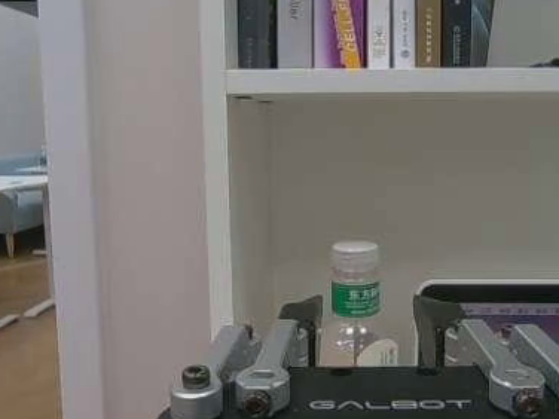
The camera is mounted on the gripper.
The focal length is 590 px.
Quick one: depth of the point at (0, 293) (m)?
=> 3.729 meters.
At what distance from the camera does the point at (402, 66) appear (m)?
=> 0.474 meters.
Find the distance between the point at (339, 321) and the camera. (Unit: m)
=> 0.485 meters.
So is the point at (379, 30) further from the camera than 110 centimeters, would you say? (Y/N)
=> N.
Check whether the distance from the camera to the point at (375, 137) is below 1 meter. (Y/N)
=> Y.
